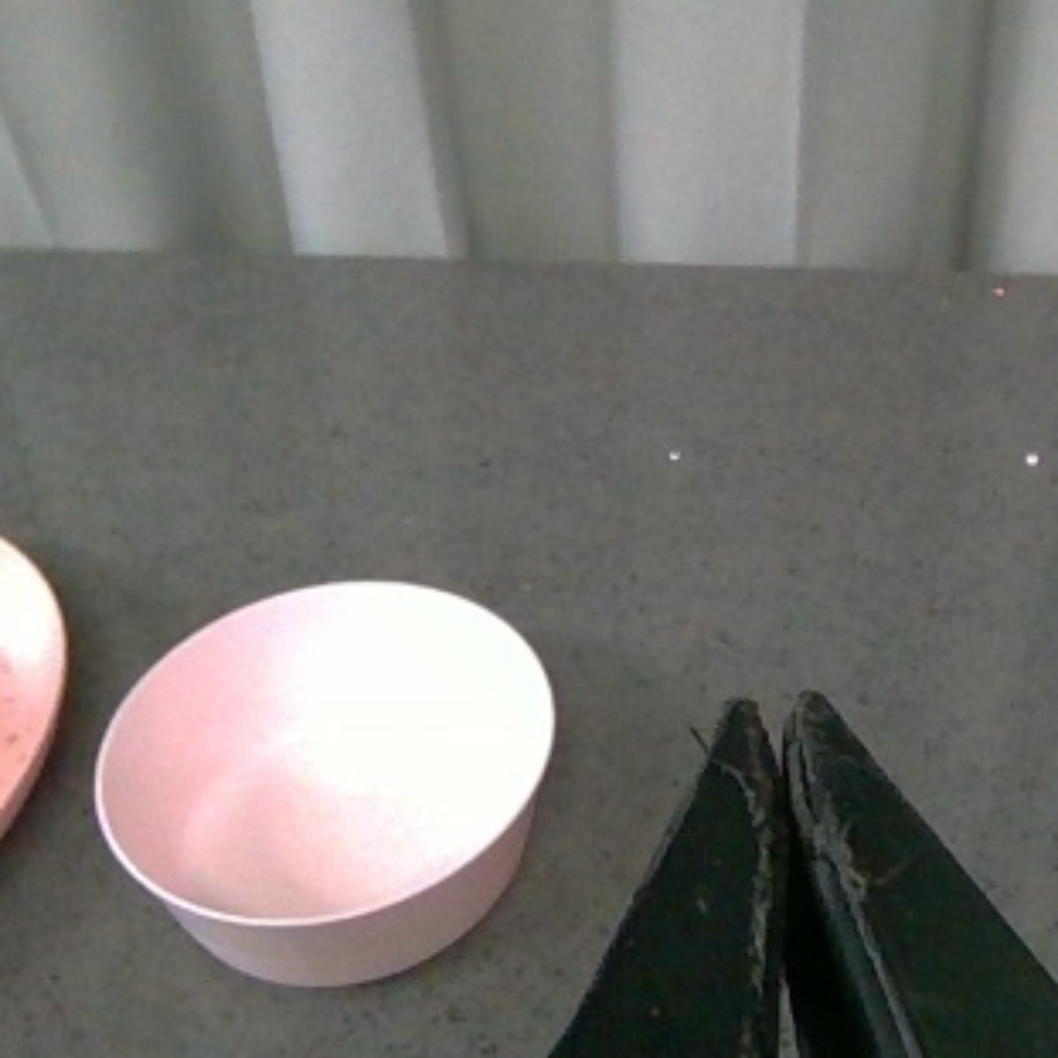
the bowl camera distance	40.8cm
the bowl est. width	12.2cm
